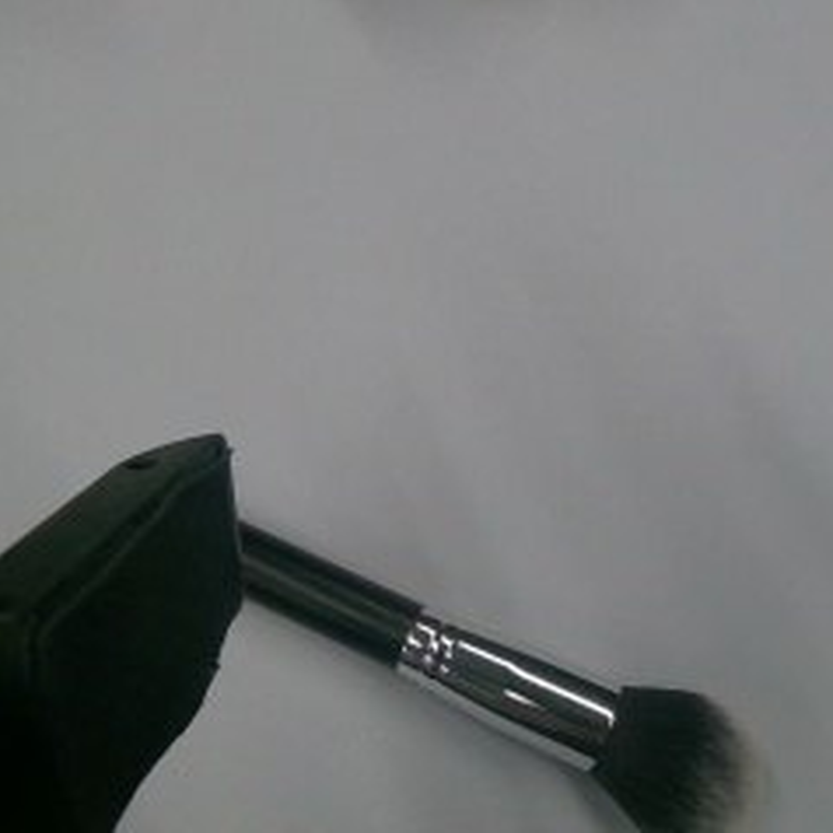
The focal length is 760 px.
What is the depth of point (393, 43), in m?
0.272
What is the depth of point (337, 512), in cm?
20.4
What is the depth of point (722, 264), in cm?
24.7
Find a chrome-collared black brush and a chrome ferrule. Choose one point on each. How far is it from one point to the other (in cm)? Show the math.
Chrome-collared black brush: pixel (652, 736), depth: about 16.8 cm
Chrome ferrule: pixel (523, 694), depth: about 17.2 cm
Offset in the image plane: about 3.0 cm
Depth offset = 17.2 - 16.8 = 0.4 cm
Straight-line distance = sqrt(offset in the image plane^2 + depth offset^2) = sqrt(3.0^2 + 0.4^2) = 3.0 cm
